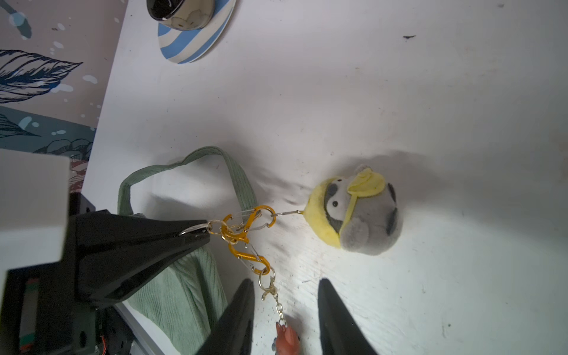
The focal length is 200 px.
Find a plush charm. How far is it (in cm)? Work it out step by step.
Pixel: (352, 216)
Edges: (314, 232), (396, 199)
Span in pixels = sqrt((396 - 314)^2 + (232 - 199)^2) = 88 px
Real span: about 6.5 cm
Depth = focal length * real span / span in pixels = 200 * 6.5 / 88 = 14.8 cm
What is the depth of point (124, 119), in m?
0.426
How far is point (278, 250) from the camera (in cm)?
23.3
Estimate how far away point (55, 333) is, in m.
0.092
